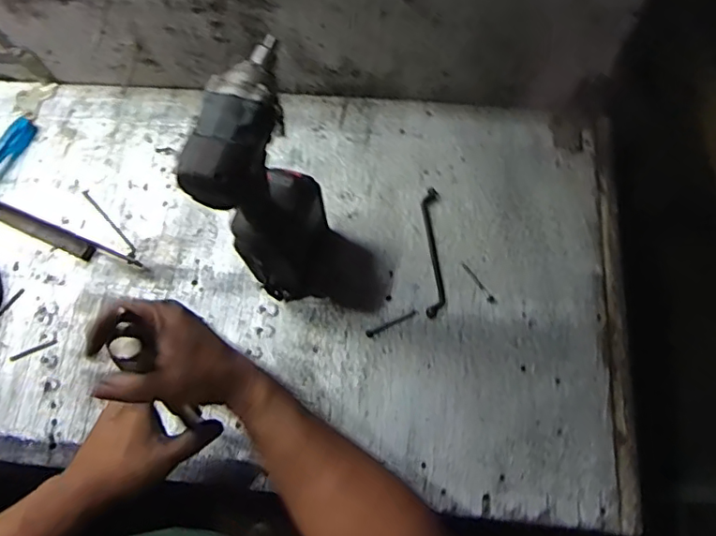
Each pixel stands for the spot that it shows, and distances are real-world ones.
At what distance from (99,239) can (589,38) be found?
72.3cm

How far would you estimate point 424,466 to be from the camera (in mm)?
666

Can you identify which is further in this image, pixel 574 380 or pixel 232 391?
pixel 574 380

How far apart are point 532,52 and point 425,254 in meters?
0.307

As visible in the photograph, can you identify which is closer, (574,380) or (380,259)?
(574,380)

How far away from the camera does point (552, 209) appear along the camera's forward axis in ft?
2.524

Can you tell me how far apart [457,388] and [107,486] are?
0.408m

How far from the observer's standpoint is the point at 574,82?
768 mm

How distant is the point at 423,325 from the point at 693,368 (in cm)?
141.2

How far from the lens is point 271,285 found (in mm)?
712

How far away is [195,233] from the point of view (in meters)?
0.797

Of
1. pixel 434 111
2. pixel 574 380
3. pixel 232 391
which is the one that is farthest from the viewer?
pixel 434 111

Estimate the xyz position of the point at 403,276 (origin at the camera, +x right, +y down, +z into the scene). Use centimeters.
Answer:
(6.2, 1.2, 75.4)

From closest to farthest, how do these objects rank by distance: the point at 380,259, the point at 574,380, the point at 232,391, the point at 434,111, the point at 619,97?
the point at 232,391 → the point at 574,380 → the point at 380,259 → the point at 434,111 → the point at 619,97

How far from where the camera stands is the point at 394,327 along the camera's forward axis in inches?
28.66

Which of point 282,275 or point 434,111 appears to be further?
point 434,111

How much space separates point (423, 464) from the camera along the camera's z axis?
66.7 cm

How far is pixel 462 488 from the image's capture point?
65.8 cm

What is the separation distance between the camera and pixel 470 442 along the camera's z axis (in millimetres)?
674

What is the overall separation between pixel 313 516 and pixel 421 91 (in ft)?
2.048

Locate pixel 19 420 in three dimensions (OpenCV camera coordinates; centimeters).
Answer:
(-43.6, 19.6, 70.8)

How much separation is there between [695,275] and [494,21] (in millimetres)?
1454

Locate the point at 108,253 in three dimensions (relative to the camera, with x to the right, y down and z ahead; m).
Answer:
(-0.358, -0.021, 0.789)
